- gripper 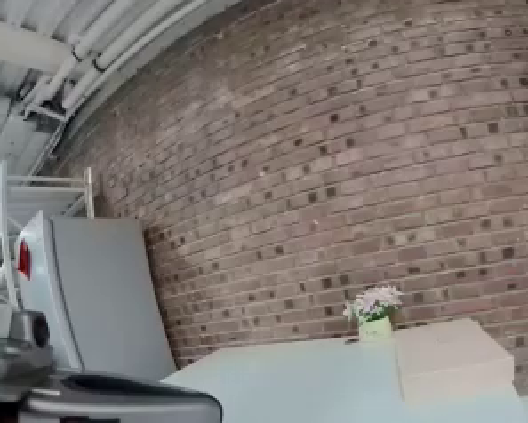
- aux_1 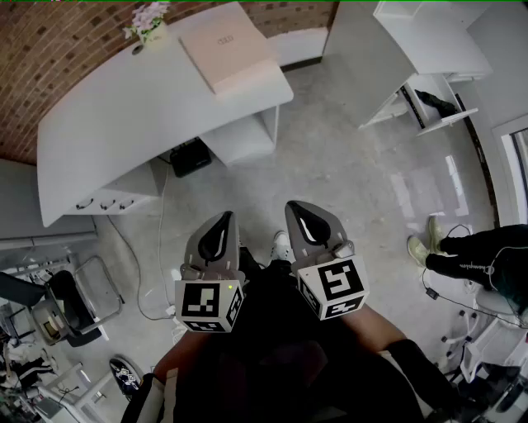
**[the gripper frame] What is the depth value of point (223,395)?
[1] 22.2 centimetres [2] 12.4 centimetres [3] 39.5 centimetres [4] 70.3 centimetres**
[4] 70.3 centimetres

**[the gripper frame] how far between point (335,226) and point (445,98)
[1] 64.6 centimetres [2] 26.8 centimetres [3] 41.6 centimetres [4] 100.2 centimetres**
[1] 64.6 centimetres

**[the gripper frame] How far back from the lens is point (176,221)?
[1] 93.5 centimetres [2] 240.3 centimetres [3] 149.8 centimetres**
[3] 149.8 centimetres

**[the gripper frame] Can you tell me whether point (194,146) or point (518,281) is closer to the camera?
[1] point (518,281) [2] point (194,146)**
[1] point (518,281)

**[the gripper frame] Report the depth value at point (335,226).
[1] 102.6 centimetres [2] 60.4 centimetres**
[1] 102.6 centimetres

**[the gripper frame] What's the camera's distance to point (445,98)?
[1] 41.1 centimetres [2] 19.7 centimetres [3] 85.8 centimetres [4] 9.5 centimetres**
[3] 85.8 centimetres

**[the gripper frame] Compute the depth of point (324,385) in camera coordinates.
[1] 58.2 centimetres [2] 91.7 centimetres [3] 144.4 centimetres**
[1] 58.2 centimetres

